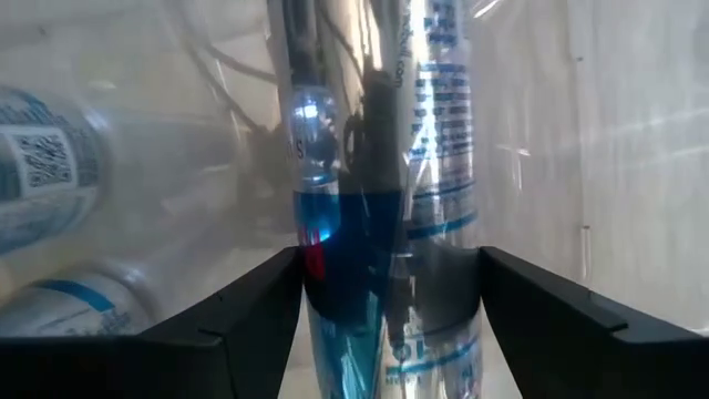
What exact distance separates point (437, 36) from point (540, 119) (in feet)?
0.264

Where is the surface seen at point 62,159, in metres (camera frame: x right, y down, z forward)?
(-0.102, -0.014, 0.121)

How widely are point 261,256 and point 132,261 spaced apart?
0.175ft

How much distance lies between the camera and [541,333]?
0.075 metres

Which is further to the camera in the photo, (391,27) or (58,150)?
(58,150)

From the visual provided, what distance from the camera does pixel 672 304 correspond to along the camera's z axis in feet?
0.498

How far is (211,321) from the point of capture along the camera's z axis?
0.062m

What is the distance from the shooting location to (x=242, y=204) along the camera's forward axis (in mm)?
141

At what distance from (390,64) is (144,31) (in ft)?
0.348

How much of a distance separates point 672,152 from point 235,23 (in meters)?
0.174

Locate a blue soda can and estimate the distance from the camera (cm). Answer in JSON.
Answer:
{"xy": [381, 211], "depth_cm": 7.9}

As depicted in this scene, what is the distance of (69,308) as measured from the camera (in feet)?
0.398

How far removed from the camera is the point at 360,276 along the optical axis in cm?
8.2

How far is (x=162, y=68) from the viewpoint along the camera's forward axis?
131mm

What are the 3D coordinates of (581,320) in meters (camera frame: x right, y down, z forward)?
(0.039, 0.022, 0.063)

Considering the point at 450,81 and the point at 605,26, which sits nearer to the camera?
the point at 450,81

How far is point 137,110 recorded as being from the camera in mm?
134

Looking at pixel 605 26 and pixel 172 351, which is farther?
pixel 605 26
